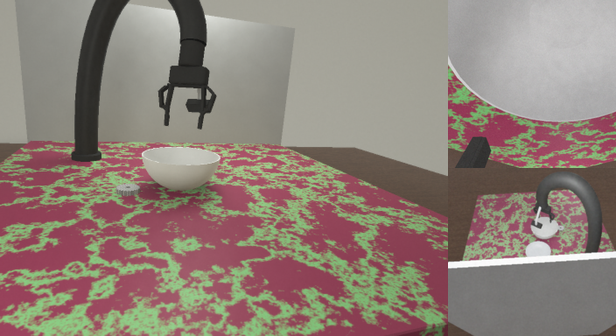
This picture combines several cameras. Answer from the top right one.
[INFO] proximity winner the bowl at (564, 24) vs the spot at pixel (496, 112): the bowl at (564, 24)
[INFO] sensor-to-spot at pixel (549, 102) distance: 0.234 meters
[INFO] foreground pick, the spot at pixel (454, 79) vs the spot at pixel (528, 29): the spot at pixel (528, 29)
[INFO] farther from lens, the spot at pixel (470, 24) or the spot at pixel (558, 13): the spot at pixel (558, 13)
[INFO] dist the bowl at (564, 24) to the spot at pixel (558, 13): 0.015 meters
